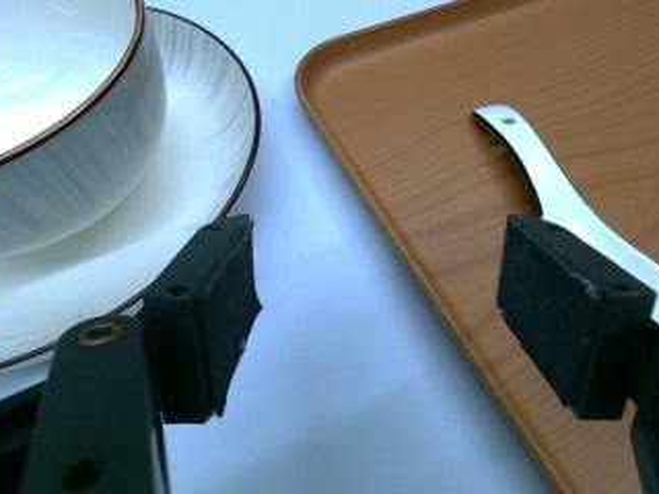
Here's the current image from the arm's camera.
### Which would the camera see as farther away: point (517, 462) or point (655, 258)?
Point (655, 258)

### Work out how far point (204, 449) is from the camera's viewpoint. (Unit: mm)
Approx. 134mm

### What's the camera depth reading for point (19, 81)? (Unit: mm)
Approx. 174mm

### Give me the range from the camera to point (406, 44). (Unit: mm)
Approx. 231mm

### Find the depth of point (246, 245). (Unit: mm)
Approx. 95mm

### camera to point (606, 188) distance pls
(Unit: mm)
Approx. 179mm

